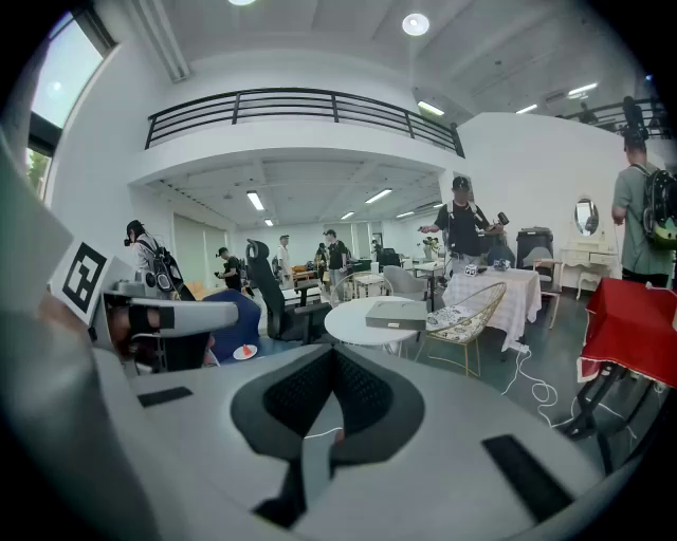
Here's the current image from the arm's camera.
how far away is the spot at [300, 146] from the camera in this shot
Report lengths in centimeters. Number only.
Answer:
173
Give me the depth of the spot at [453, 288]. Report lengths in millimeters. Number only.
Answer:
1259
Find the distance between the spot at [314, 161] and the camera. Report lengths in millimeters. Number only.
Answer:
2524
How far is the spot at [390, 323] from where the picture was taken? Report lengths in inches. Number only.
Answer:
23
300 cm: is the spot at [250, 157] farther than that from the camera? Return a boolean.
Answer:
false
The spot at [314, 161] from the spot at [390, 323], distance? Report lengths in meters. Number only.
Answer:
2.95
